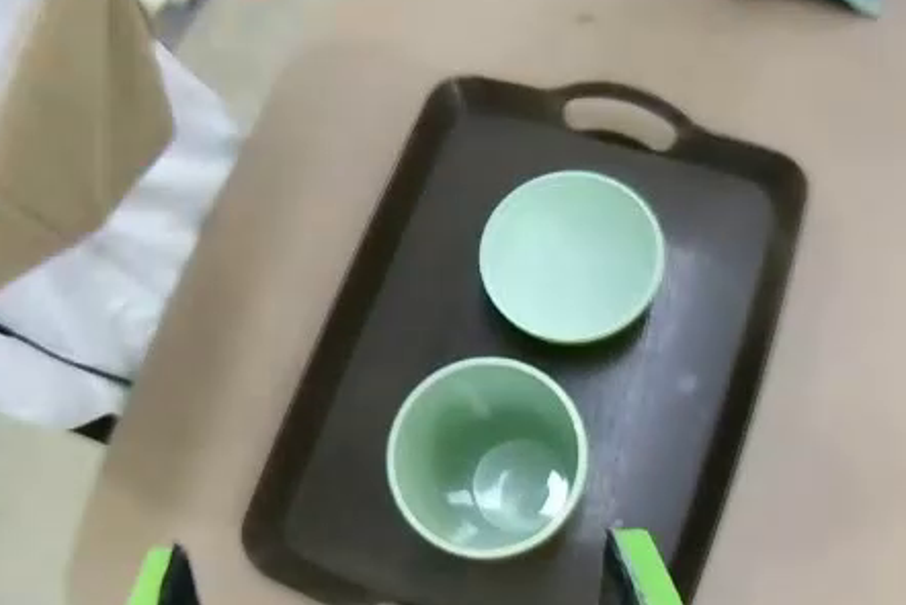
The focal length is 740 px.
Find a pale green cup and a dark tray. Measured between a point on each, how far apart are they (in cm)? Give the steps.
Pale green cup: pixel (492, 482), depth ≈ 47.5 cm
Dark tray: pixel (665, 392), depth ≈ 47.4 cm
Gap across the image ≈ 12.7 cm
Depth gap = 47.5 − 47.4 = 0.1 cm
Total distance = √(gap across the image² + depth gap²) = √(12.7² + 0.1²) = 12.7 cm
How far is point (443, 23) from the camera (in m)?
0.595
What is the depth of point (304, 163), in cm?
58.0
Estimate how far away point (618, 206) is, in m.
0.459
